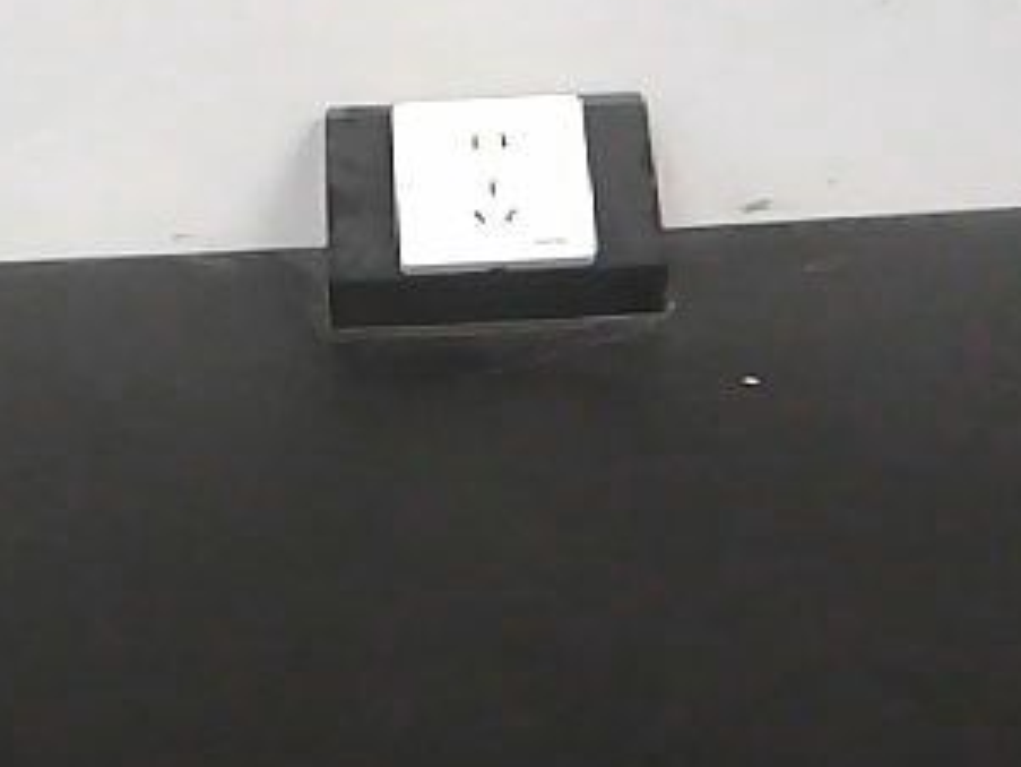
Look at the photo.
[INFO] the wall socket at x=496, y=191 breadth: 9 cm
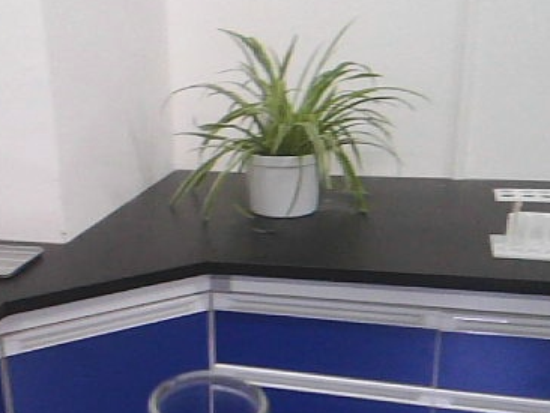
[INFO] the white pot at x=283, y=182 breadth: 14 cm
